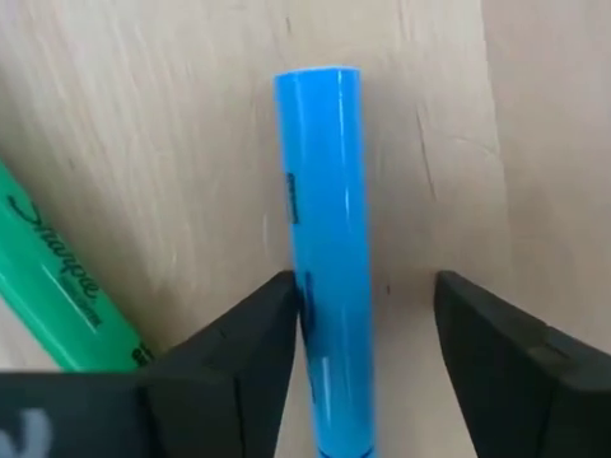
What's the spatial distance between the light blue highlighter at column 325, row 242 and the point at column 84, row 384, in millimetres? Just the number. 48
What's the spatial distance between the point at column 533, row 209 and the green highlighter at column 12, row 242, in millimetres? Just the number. 106
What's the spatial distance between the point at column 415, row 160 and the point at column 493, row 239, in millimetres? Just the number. 25
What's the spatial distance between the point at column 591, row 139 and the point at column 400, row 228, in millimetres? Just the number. 44
